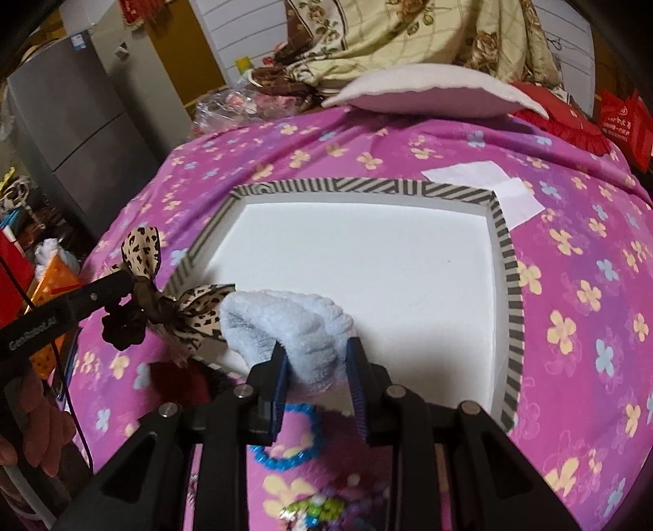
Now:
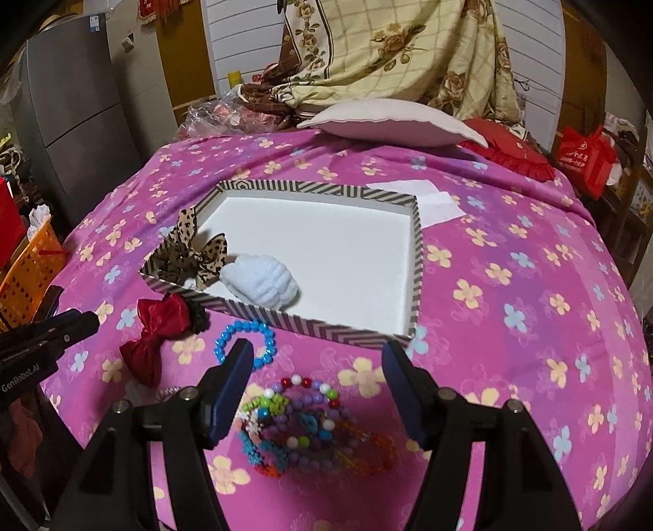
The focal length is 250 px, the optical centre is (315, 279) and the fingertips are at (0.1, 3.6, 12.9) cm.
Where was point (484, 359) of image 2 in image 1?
[570, 421]
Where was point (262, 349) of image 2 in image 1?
[309, 437]
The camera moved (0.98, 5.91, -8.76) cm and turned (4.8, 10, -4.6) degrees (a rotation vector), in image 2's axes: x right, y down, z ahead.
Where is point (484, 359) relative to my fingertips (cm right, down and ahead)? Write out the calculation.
Same point in image 1: (570, 421)
Lens distortion: too large to triangulate
Depth ≈ 20.0 cm
Right of the camera ≈ 17.0 cm
Down from the camera ≈ 8.0 cm
From the fingertips = (right, down, depth) - fingertips = (17.0, 8.0, 20.0) - (0.1, 3.6, 12.9) = (16.9, 4.4, 7.1) cm
Between the fingers? no
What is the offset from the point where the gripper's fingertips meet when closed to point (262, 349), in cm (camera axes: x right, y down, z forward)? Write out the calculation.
Same point in image 1: (309, 437)
Lens distortion: too large to triangulate
Depth ≈ 23.3 cm
Right of the camera ≈ -5.1 cm
Down from the camera ≈ 6.8 cm
From the fingertips = (right, down, depth) - fingertips = (-5.1, 6.8, 23.3) - (0.1, 3.6, 12.9) = (-5.2, 3.2, 10.4) cm
Between the fingers? no
